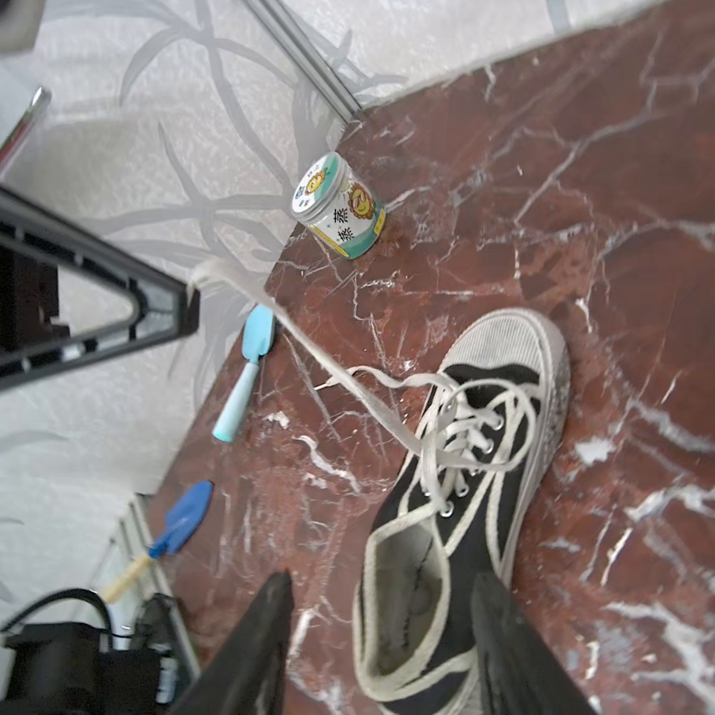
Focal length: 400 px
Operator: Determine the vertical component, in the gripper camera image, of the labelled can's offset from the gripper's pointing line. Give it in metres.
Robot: up: 0.027 meters
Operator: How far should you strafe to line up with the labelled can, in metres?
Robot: left: 0.038 meters
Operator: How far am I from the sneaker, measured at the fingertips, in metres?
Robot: 0.171 meters
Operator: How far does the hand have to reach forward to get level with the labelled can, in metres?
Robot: 0.419 meters
